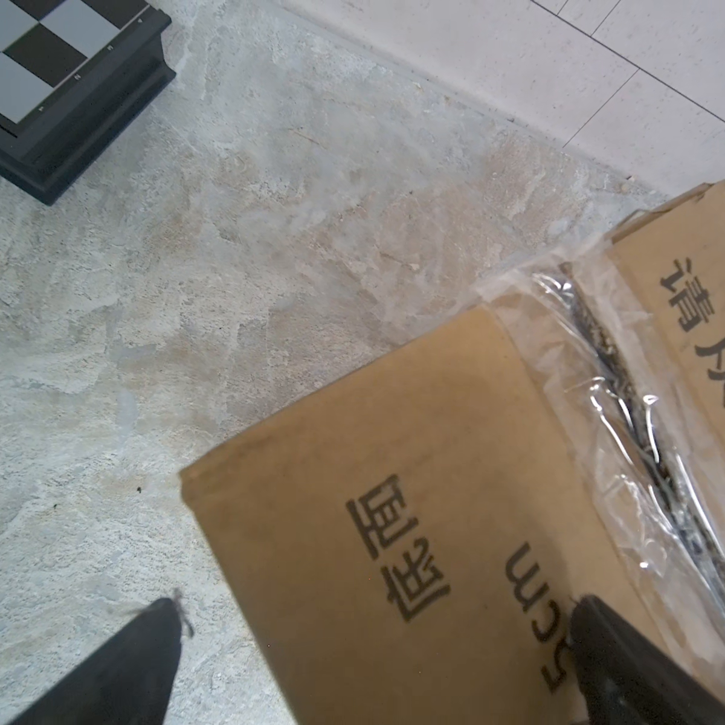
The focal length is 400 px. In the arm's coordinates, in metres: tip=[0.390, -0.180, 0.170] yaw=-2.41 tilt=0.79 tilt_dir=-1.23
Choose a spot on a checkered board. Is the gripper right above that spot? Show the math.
Checkered board: pixel (3, 54)
Spot straight below the gripper: (370, 620)
Offset right in the picture ≈ -0.155 m
Offset up in the picture ≈ 0.236 m
Picture right, in the arm's axes = (cos(yaw), sin(yaw)) = (cos(-2.41), sin(-2.41)) = (-0.744, -0.668)
Picture up, in the arm's axes = (-sin(yaw), cos(yaw)) = (0.668, -0.744)
Move = offset right · picture right + offset up · picture up = -0.155 · (-0.744, -0.668) + 0.236 · (0.668, -0.744) = (0.273, -0.072) m
Goal = tip + move = (0.390, -0.180) + (0.273, -0.072) = (0.663, -0.252) m
Length of the move = √(0.273² + (-0.072)²) = 0.282 m
Lined up (within 0.02 m)? 0.282 ≥ 0.02, so no
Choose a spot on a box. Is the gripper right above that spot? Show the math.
Box: pixel (414, 517)
Spot straight below the gripper: (370, 620)
Offset right in the picture ≈ 0.002 m
Offset up in the picture ≈ 0.022 m
Picture right, in the arm's axes = (cos(yaw), sin(yaw)) = (cos(-2.41), sin(-2.41)) = (-0.744, -0.668)
Picture up, in the arm's axes = (-sin(yaw), cos(yaw)) = (0.668, -0.744)
Move = offset right · picture right + offset up · picture up = 0.002 · (-0.744, -0.668) + 0.022 · (0.668, -0.744) = (0.013, -0.018) m
Goal = tip + move = (0.390, -0.180) + (0.013, -0.018) = (0.403, -0.198) m
Length of the move = √(0.013² + (-0.018)²) = 0.022 m
Lined up (within 0.02 m)? 0.022 ≥ 0.02, so no
